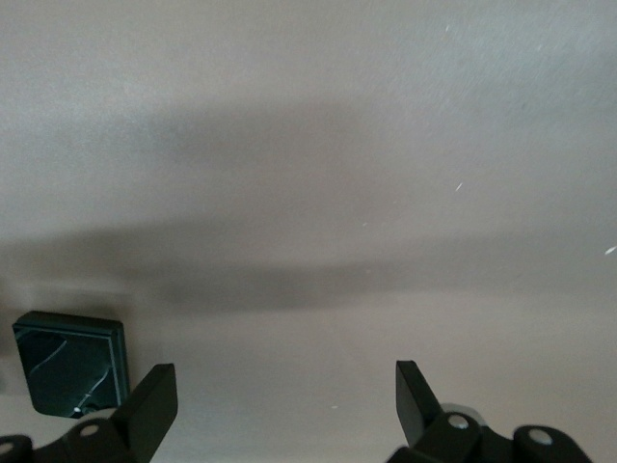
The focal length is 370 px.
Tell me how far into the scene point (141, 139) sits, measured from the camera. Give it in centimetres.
It's roughly 22.1 cm from the lens.
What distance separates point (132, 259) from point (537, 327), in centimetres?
~27.0 cm
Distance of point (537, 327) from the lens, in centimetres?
Depth: 23.9 cm.
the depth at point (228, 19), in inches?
7.7 in from the camera.
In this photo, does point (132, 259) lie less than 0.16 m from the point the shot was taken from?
no
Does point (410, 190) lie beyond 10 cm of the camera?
yes
